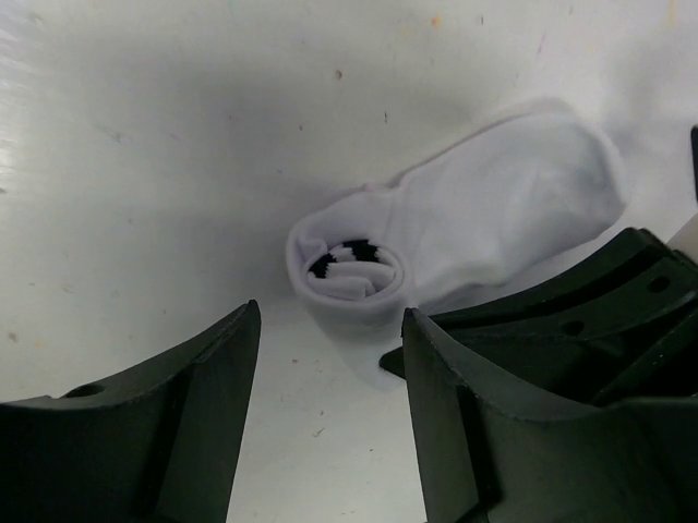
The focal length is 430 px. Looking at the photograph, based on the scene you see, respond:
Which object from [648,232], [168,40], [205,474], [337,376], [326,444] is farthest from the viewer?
[326,444]

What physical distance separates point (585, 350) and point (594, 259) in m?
0.045

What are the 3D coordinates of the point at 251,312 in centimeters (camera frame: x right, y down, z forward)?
(-3.1, 1.5, 13.8)

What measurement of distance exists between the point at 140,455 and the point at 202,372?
0.088 ft

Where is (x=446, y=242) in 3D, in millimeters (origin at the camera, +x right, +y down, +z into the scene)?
(49, -11, 209)

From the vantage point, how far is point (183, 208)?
0.148m

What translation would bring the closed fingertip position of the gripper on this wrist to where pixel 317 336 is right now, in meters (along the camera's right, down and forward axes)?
(-0.008, 0.016, 0.052)

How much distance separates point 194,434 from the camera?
88 mm

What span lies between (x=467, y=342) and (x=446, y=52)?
0.118 m

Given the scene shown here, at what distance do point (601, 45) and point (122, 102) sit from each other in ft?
0.683

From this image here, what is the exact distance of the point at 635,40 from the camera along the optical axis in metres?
0.208

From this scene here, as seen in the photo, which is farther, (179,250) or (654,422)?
(179,250)

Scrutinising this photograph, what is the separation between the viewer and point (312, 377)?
213mm

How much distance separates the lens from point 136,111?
0.423 feet

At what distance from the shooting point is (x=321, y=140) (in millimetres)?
159

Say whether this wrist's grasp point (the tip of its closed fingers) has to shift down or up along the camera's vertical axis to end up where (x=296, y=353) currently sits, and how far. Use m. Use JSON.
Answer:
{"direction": "down", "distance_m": 0.024}

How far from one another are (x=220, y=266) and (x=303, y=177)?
0.153ft

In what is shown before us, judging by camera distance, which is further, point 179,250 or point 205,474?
point 179,250

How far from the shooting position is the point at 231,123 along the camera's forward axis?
0.468 feet

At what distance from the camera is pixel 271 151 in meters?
0.153

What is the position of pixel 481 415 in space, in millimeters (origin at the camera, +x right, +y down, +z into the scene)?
(20, 22, 62)

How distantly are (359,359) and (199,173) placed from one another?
0.407ft

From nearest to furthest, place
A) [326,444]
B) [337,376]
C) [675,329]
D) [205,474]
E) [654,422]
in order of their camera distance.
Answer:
1. [654,422]
2. [205,474]
3. [675,329]
4. [337,376]
5. [326,444]

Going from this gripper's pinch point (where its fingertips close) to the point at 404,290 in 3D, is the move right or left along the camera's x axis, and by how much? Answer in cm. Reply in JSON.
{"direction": "right", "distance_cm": 3.1}

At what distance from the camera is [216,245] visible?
0.523ft

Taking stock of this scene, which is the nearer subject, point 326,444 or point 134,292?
point 134,292

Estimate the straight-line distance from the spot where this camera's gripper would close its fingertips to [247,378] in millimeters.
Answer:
36
